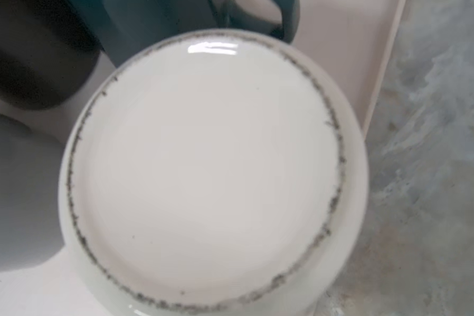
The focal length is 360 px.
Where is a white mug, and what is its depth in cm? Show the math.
Position in the image: (213, 166)
Endpoints: (67, 144), (311, 305)
Size in pixels = √((311 - 67)² + (305 - 144)²) = 292 px
Real size ≈ 7.3 cm
Distance from the camera = focal length × real size / size in pixels = 360 × 7.3 / 292 = 9.0 cm
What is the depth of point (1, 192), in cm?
15.7
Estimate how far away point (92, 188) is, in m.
0.093
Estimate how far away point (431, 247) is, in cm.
18.8
